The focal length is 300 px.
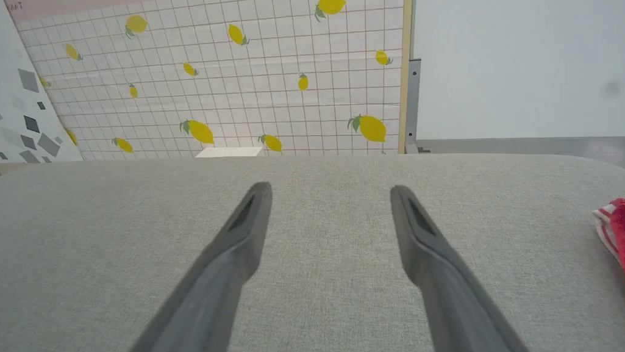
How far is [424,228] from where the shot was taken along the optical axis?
0.088 m

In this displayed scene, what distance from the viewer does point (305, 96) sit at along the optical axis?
92.0 centimetres

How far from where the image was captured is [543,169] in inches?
14.95

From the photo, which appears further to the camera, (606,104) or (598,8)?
(606,104)

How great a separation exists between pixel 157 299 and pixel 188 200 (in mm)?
146

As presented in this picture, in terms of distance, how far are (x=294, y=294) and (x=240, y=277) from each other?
18.4 centimetres

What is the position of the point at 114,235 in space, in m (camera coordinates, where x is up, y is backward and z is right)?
(-0.065, -0.335, -0.215)

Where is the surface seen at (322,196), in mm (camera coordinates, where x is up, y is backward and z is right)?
(-24, -361, 13)

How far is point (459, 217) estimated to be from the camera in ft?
1.006

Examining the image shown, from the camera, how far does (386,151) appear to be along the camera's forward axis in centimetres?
96.0

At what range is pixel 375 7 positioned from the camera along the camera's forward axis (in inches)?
29.92

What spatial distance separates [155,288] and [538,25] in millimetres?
1136

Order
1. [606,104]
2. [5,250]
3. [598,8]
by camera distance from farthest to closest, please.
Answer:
1. [606,104]
2. [598,8]
3. [5,250]

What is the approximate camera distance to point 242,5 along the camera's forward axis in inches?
32.21

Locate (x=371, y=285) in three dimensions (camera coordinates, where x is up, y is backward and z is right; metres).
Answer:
(-0.089, -0.246, 0.049)

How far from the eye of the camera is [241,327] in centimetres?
23.0

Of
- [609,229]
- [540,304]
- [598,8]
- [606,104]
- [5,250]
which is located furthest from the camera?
[606,104]

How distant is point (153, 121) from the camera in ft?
3.533

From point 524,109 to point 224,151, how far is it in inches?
40.54

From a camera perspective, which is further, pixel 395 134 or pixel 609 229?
pixel 395 134

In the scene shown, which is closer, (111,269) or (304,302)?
(304,302)

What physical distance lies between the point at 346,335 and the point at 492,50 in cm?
101.3

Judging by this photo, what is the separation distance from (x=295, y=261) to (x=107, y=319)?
0.159 metres
